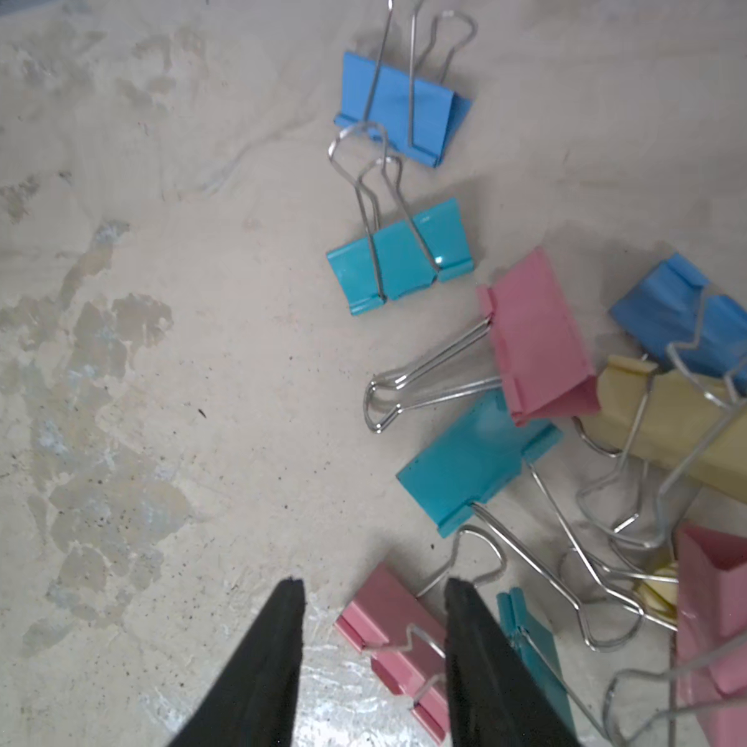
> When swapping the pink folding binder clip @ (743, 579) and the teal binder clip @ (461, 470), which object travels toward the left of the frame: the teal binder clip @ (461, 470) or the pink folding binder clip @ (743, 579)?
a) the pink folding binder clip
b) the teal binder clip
a
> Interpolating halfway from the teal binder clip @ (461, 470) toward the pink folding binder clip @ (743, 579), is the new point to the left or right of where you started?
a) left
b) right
b
